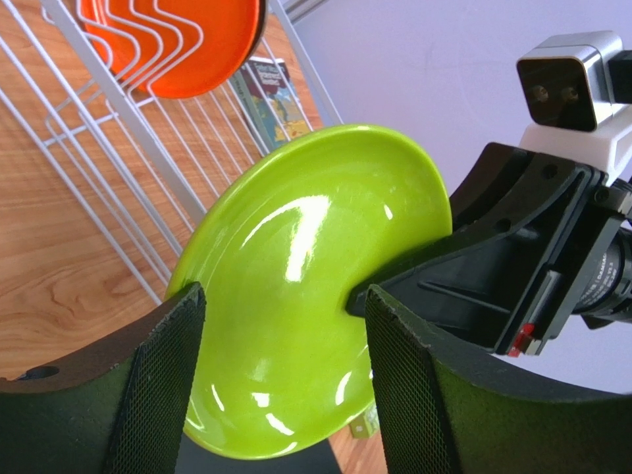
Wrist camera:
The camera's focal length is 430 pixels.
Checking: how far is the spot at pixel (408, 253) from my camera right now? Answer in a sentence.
In this image, the depth of the spot at pixel (408, 253) is roughly 21.4 centimetres.
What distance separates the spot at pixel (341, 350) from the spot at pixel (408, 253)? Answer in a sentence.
The straight-line distance between the spot at pixel (341, 350) and the spot at pixel (408, 253) is 5.8 centimetres.
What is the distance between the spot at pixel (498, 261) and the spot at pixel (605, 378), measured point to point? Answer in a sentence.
Taking depth into account, the spot at pixel (498, 261) and the spot at pixel (605, 378) are 66.5 centimetres apart.
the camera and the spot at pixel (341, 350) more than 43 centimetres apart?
no
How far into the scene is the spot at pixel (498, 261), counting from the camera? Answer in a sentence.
The z-distance from the camera to the spot at pixel (498, 261) is 21.8 centimetres.
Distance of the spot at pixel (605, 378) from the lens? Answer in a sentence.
The camera sees the spot at pixel (605, 378) at a depth of 72.0 centimetres.
